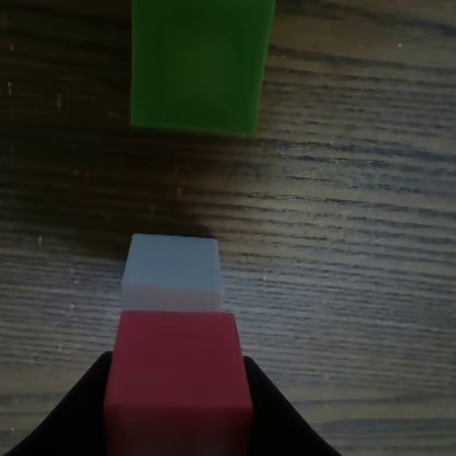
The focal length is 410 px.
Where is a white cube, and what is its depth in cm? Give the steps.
Position in the image: (174, 272)
Edges: (125, 271), (221, 274)
Size in pixels = sqrt((221 - 125)^2 + (274 - 271)^2) = 96 px
Physical size ≈ 2.5 cm
Distance = focal length * physical size / size in pixels = 410 * 2.5 / 96 = 10.7 cm
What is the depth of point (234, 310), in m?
0.138
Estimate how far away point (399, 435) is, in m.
0.163
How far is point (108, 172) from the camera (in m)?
0.116
